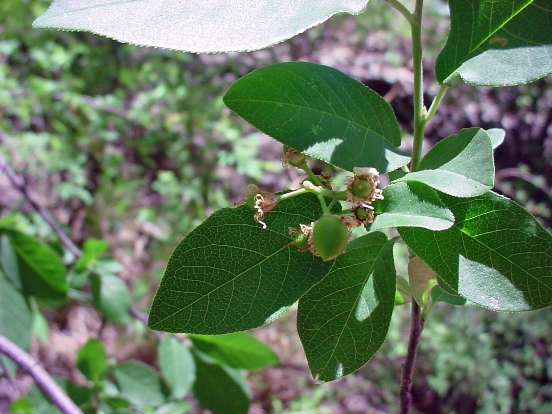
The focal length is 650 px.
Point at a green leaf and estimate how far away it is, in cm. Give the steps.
Position in the image: (319, 114)
Endpoints: (236, 82), (409, 155)
Size in the image = √((409 − 236)² + (155 − 82)²) = 188 px
True size ≈ 4.3 cm
Distance from the camera = focal length × true size / size in the image = 650 × 4.3 / 188 = 14.9 cm
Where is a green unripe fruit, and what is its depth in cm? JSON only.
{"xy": [330, 236], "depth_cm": 14.0}
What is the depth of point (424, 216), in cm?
13.6
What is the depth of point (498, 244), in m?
0.144
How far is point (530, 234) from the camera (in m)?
0.141
